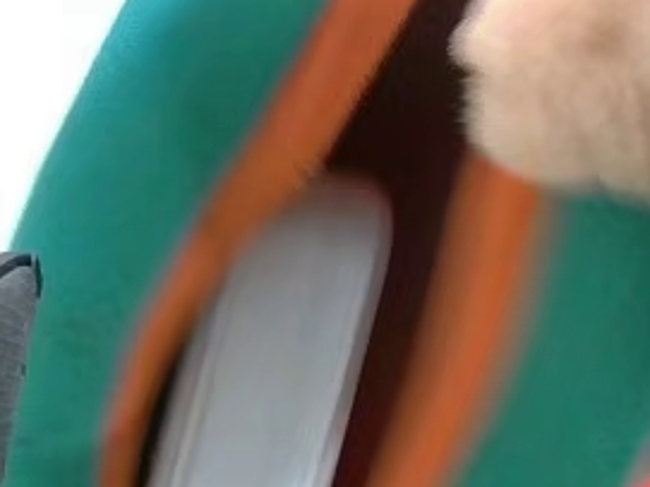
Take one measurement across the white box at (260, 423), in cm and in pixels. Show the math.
Physical span ≈ 2.4 cm
Opposite edges: (165, 400), (340, 444)
Apparent span = √((340 - 165)² + (444 - 400)²) = 180 px
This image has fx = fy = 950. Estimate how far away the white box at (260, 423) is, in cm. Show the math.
Distance = focal length × physical span / apparent span = 950 × 2.4 / 180 = 12.7 cm
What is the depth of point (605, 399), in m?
0.11
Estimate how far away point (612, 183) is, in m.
0.09
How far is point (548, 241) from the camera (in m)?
0.10
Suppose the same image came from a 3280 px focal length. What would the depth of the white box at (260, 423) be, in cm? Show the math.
Distance = focal length × physical span / apparent span = 3280 × 2.4 / 180 = 43.7 cm
